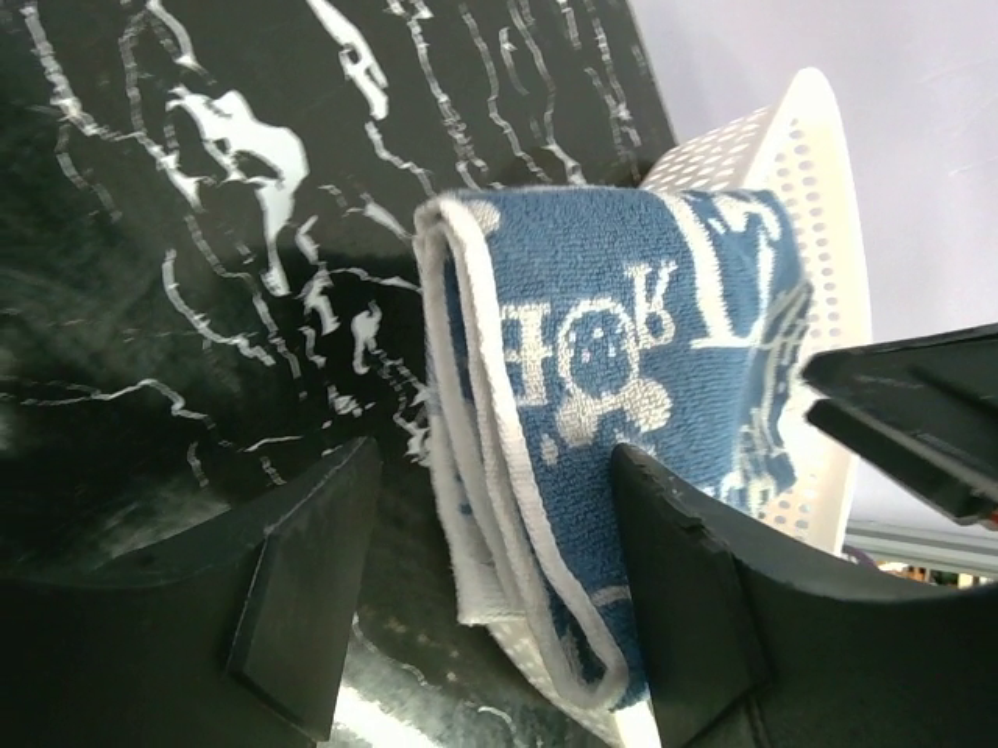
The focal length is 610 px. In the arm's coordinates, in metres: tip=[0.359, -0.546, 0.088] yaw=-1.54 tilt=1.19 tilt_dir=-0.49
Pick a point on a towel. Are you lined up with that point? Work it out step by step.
Towel: pixel (601, 318)
Where the gripper would land if lowered straight down: (493, 458)
Gap right in the picture ≈ 0.013 m
Gap up in the picture ≈ 0.035 m
Picture right, in the arm's axes = (cos(yaw), sin(yaw)) = (cos(-1.54), sin(-1.54)) = (0.031, -1.000)
Picture up, in the arm's axes = (-sin(yaw), cos(yaw)) = (1.000, 0.031)
Move = gap right · picture right + gap up · picture up = 0.013 · (0.031, -1.000) + 0.035 · (1.000, 0.031) = (0.035, -0.012) m
New position = tip + move = (0.359, -0.546) + (0.035, -0.012) = (0.394, -0.558) m
Distance to move = √(0.035² + (-0.012)²) = 0.037 m
Lined up (within 0.02 m)? 0.037 ≥ 0.02, so no
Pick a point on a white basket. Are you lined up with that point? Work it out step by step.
White basket: pixel (808, 155)
Where the gripper would land if lowered straight down: (493, 458)
Gap right in the picture ≈ 0.269 m
Gap up in the picture ≈ 0.170 m
Picture right, in the arm's axes = (cos(yaw), sin(yaw)) = (cos(-1.54), sin(-1.54)) = (0.031, -1.000)
Picture up, in the arm's axes = (-sin(yaw), cos(yaw)) = (1.000, 0.031)
Move = gap right · picture right + gap up · picture up = 0.269 · (0.031, -1.000) + 0.170 · (1.000, 0.031) = (0.178, -0.264) m
New position = tip + move = (0.359, -0.546) + (0.178, -0.264) = (0.537, -0.810) m
Distance to move = √(0.178² + (-0.264)²) = 0.318 m
Lined up (within 0.02 m)? 0.318 ≥ 0.02, so no
